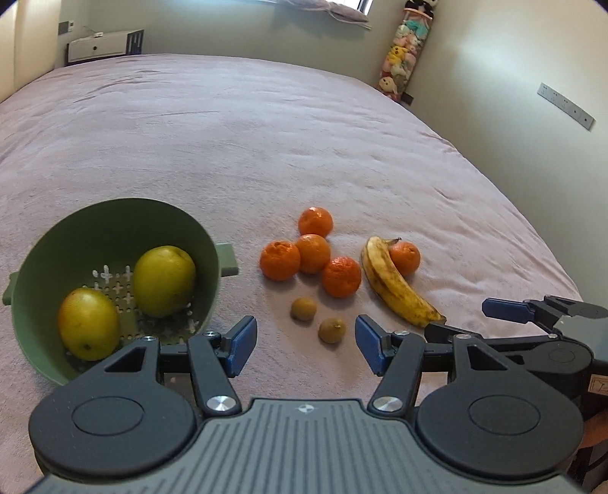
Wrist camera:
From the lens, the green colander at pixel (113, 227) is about 249 millimetres away.
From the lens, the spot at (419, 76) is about 2016 millimetres away.
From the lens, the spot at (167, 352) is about 89 millimetres away.
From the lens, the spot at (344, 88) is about 1174 millimetres away.
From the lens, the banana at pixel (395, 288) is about 323 millimetres away.
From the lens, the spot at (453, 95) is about 1717 millimetres away.
